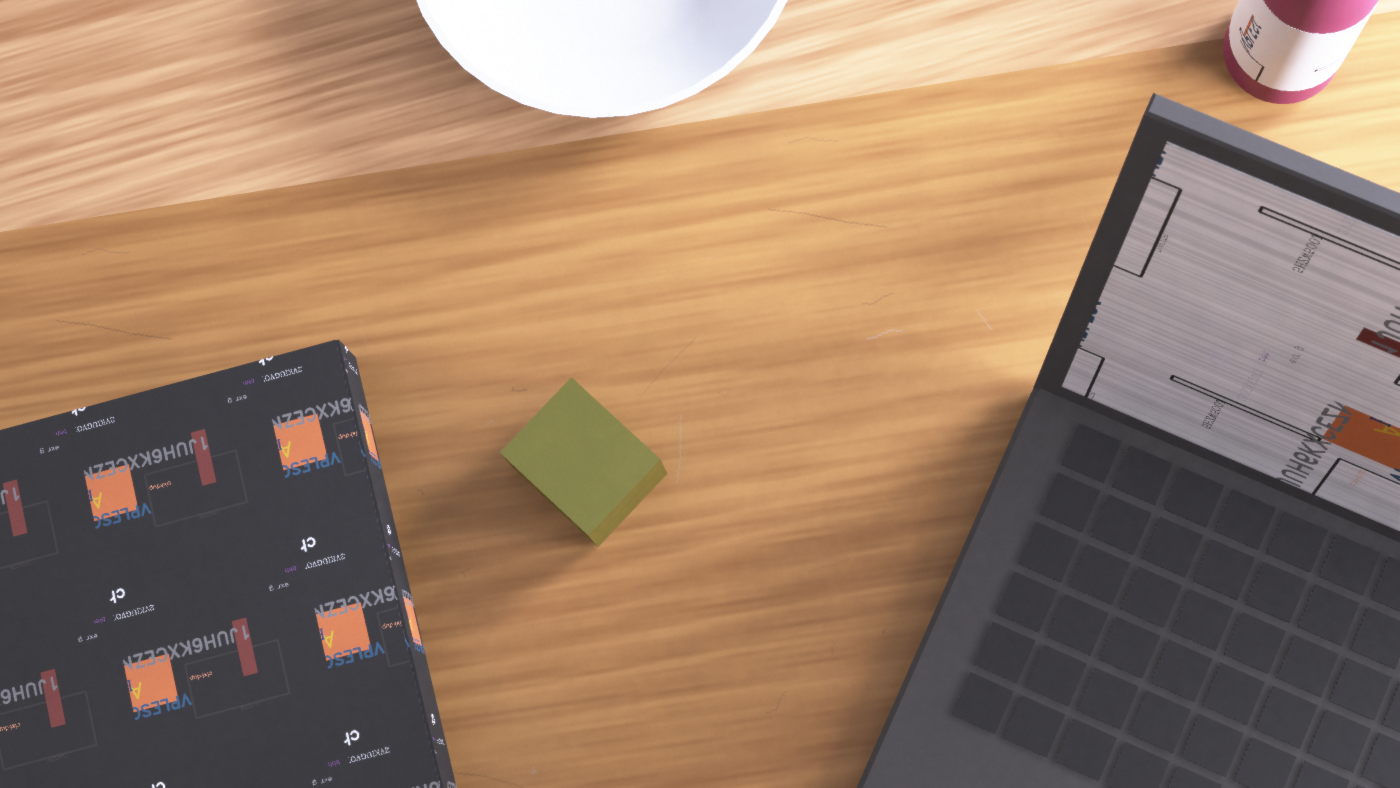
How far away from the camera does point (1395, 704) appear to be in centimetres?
79.6

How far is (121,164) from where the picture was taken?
87.8 cm

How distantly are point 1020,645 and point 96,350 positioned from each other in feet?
1.152

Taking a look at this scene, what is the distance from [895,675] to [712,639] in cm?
6.5

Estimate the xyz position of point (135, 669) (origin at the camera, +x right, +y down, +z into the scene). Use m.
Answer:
(-0.194, 0.095, 0.810)

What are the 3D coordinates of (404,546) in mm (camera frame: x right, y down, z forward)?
(-106, 55, 842)

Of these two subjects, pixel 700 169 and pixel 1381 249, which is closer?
pixel 1381 249

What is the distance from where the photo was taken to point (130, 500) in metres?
0.822

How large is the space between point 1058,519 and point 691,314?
15.1cm

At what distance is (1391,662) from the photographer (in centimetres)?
79.9

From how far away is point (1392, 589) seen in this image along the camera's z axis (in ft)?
2.637

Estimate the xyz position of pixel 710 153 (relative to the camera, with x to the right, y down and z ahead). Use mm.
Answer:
(4, -88, 864)

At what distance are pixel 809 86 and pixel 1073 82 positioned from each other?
0.096m

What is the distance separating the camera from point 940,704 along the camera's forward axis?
31.77 inches

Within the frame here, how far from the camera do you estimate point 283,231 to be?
2.850 ft

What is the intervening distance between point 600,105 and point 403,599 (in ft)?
0.619

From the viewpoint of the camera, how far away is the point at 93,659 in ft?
2.661

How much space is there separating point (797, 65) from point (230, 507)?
0.261m

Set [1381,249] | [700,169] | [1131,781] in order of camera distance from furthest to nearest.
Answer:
[700,169], [1131,781], [1381,249]

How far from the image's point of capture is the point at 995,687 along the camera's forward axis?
31.73 inches

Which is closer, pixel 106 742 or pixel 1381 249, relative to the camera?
pixel 1381 249

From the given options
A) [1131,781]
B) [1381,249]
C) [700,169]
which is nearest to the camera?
[1381,249]

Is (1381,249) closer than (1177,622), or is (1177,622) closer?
(1381,249)
